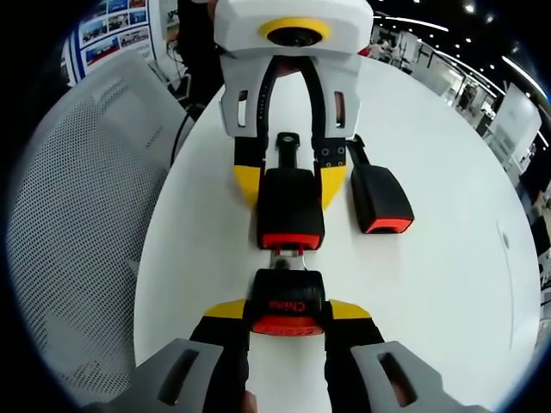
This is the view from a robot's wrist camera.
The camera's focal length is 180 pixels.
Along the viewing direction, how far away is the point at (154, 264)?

14.2 cm

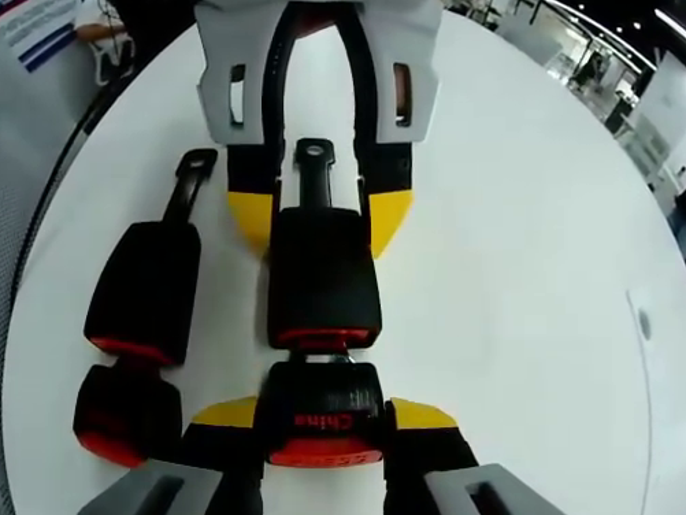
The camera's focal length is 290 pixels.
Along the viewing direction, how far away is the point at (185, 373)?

12.8 cm

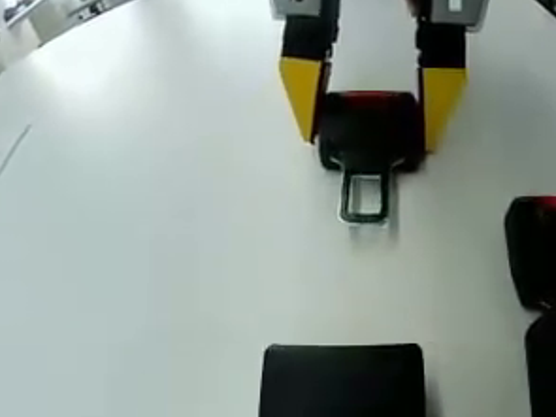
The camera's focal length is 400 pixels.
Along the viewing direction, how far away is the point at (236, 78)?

30.6 cm

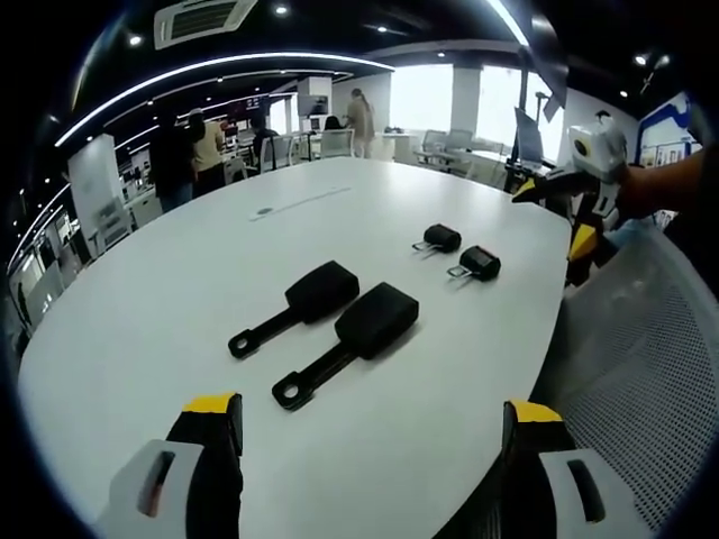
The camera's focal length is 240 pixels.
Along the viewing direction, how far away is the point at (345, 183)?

65.5 cm

